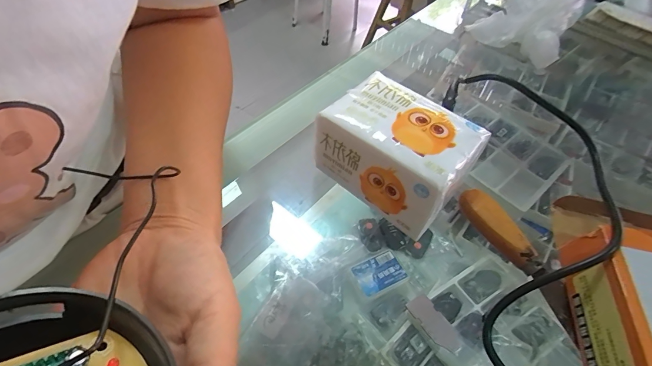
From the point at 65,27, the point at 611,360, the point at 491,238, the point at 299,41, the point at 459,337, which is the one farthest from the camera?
the point at 299,41

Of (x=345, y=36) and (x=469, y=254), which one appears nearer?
(x=469, y=254)

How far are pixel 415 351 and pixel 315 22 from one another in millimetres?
1946

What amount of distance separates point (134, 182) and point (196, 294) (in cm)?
9.2

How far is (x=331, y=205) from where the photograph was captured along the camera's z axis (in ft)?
2.222

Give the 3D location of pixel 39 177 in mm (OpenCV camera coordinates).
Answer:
(-138, -3, 161)

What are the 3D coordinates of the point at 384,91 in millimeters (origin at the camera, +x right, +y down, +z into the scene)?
(49, -77, 286)

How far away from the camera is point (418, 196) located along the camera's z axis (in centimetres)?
25.2

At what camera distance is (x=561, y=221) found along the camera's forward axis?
305 mm

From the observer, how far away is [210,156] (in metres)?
0.220

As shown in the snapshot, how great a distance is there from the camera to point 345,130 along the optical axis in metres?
0.265

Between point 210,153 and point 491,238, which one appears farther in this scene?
point 491,238

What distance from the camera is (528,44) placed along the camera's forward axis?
463 mm

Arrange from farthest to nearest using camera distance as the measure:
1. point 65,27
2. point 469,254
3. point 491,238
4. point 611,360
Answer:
1. point 469,254
2. point 491,238
3. point 611,360
4. point 65,27

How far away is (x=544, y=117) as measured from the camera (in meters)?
0.642

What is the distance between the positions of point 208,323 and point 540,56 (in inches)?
20.17

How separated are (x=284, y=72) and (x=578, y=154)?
1906 mm

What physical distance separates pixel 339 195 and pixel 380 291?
8.37 inches

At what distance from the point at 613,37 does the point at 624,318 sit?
502mm

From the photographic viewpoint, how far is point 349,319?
0.539m

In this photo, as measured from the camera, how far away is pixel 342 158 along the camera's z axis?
28.5 cm

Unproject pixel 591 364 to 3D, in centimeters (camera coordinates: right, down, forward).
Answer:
(17.2, 11.8, 22.4)

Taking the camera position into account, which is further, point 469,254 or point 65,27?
point 469,254
